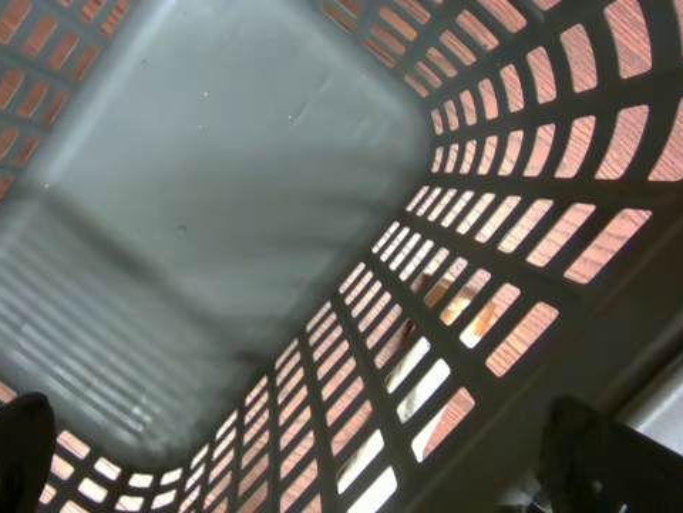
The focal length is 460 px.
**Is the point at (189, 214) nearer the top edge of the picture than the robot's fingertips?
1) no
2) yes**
2

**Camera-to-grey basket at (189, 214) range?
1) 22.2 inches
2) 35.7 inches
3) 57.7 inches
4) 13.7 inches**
4

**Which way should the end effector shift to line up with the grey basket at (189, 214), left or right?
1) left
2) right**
1

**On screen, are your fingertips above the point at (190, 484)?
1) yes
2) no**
1

